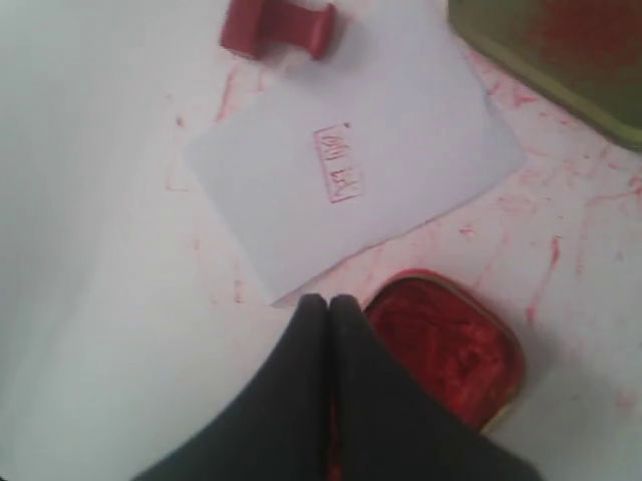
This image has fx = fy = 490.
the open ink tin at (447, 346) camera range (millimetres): 248
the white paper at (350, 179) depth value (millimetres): 258
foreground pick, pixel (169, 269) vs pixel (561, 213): pixel (561, 213)
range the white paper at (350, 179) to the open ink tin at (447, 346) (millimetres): 97
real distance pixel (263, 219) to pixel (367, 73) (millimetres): 95
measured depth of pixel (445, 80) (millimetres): 244
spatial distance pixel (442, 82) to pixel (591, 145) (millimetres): 75
